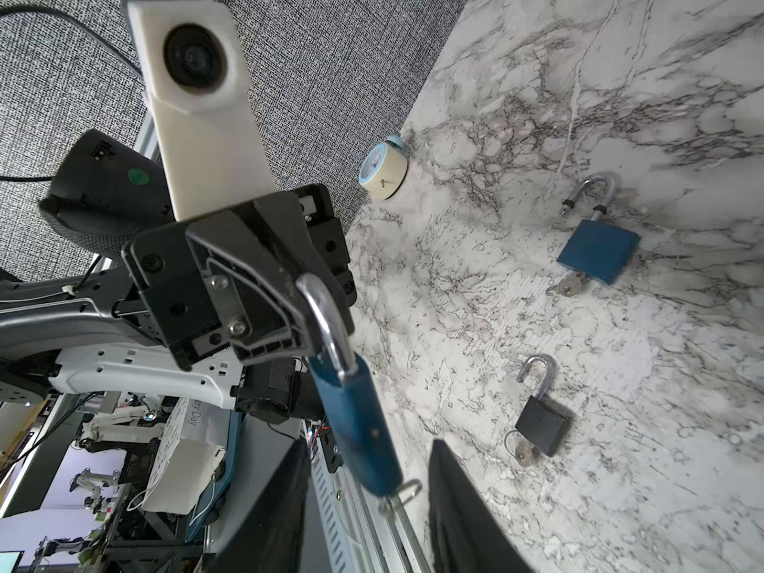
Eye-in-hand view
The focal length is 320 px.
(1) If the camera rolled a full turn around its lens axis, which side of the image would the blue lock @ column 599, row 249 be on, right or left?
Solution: Right
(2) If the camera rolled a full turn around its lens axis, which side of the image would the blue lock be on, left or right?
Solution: Right
